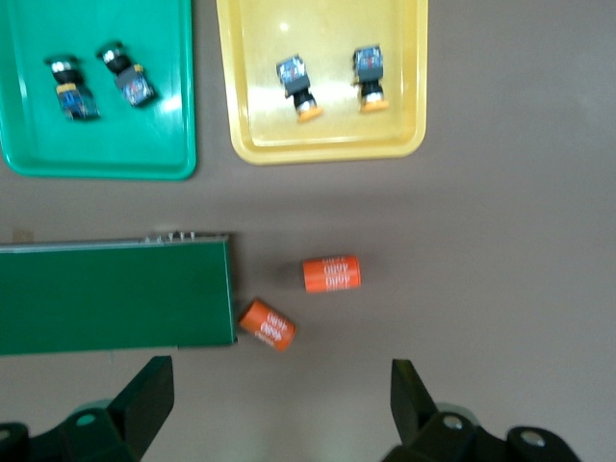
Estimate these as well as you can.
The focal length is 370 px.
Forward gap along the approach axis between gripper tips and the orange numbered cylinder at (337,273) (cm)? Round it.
37 cm

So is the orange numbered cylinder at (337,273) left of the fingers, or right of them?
Right

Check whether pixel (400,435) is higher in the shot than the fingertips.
No

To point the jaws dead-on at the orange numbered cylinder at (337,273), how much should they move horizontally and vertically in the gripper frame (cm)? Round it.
Right 5 cm and down 4 cm

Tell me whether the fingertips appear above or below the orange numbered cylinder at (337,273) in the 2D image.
Below

